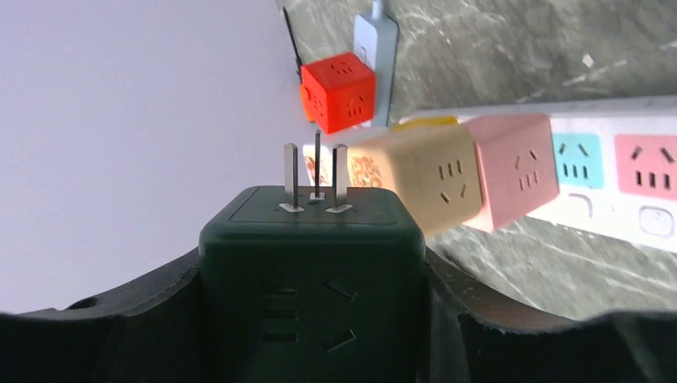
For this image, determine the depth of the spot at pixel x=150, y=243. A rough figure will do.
Approximately 21 inches.
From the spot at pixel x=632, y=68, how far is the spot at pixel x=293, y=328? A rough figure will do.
Estimated: 9 inches.
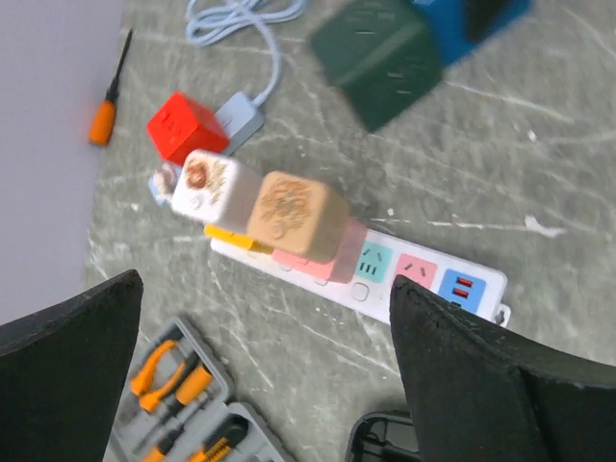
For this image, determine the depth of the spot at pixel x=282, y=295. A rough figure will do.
Approximately 18 inches.
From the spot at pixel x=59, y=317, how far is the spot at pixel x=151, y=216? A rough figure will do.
Estimated: 19 inches.
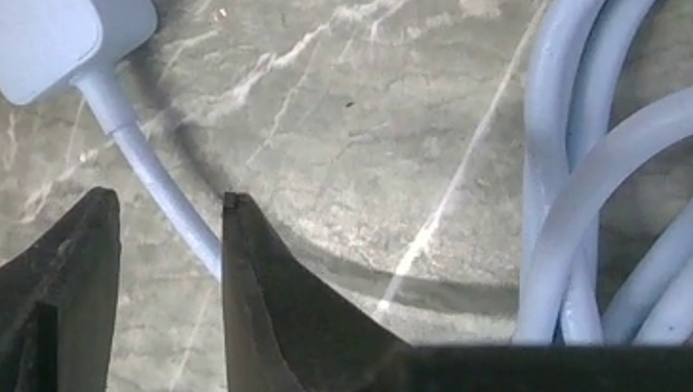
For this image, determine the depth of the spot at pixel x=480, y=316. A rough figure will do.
Approximately 8 inches.
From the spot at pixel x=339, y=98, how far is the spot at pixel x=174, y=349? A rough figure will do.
Estimated: 4 inches.
